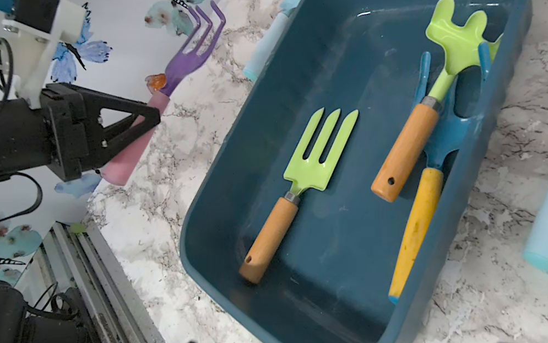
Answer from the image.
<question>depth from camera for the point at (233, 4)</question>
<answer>The depth is 0.694m.</answer>
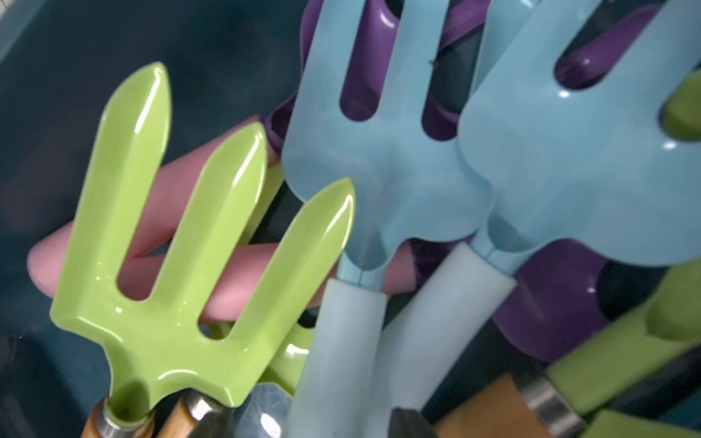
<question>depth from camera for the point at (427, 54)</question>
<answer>The depth is 0.111m.</answer>
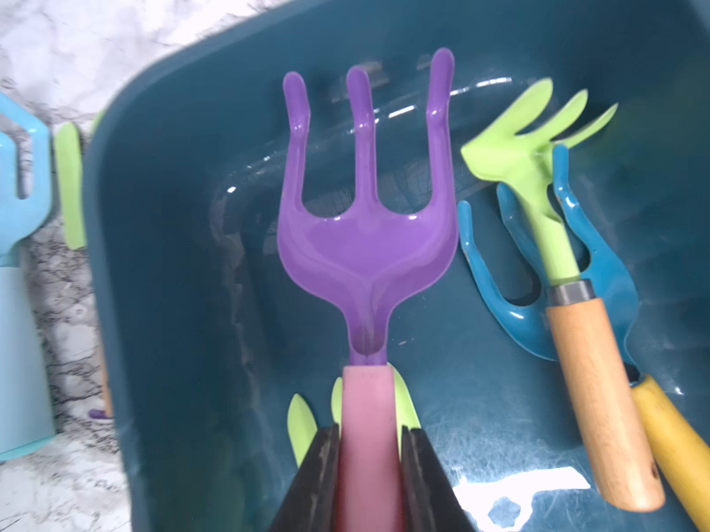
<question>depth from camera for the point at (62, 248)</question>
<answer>The depth is 0.199m.</answer>
